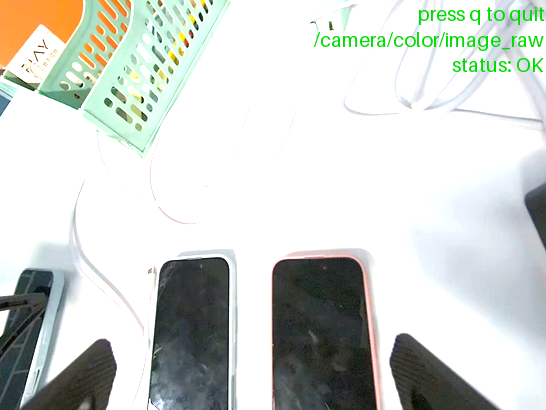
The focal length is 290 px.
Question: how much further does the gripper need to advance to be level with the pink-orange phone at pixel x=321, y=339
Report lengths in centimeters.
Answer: about 8 centimetres

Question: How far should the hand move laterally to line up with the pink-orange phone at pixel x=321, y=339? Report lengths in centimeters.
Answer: 5 centimetres right

